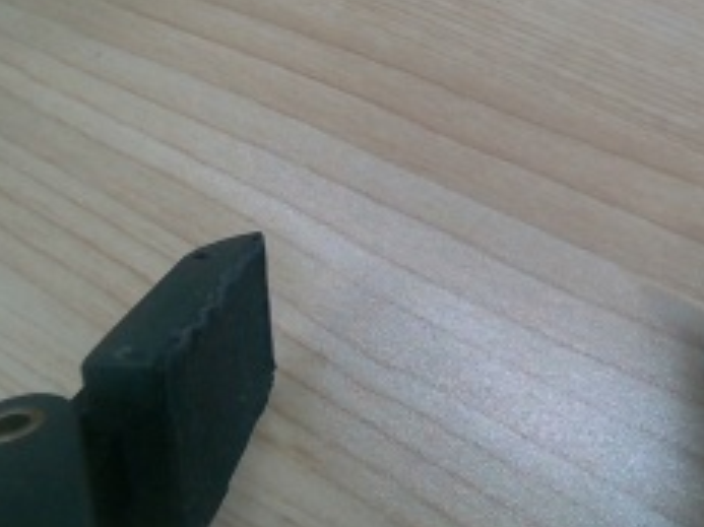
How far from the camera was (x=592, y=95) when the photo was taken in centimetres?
13.1

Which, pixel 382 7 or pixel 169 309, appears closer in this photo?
pixel 169 309

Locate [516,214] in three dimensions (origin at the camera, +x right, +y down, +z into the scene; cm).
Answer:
(3.1, -0.9, 12.2)

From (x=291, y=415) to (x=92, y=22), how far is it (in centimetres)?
11.2

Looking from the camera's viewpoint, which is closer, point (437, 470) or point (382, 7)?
point (437, 470)

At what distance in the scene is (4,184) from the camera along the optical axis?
147mm

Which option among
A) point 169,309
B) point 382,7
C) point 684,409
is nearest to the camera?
point 169,309

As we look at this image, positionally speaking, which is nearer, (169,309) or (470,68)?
(169,309)

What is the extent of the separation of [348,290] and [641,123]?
0.067 metres

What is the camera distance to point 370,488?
4.16 inches

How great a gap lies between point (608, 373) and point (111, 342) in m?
0.076

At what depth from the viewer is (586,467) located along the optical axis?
0.101 metres

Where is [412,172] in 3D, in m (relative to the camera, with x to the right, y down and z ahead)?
(0.012, -0.018, 0.130)

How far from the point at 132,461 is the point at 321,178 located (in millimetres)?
76

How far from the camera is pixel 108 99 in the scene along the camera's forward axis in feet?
0.504

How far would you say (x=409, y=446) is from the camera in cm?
10.7

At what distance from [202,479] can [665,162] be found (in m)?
0.099

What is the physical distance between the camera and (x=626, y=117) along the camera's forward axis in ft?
0.417

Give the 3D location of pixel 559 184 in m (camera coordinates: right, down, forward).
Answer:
(0.040, -0.015, 0.123)

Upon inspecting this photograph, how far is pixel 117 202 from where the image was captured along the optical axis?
5.51 inches

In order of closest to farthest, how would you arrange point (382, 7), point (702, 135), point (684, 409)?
point (684, 409), point (702, 135), point (382, 7)

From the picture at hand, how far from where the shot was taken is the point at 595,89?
0.431 feet

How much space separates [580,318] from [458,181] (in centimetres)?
3.6
